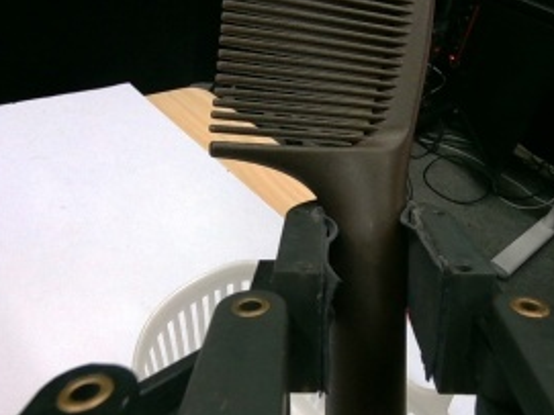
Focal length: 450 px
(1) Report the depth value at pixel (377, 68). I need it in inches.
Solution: 3.4 inches
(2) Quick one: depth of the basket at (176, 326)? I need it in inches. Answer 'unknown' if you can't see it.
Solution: 8.2 inches
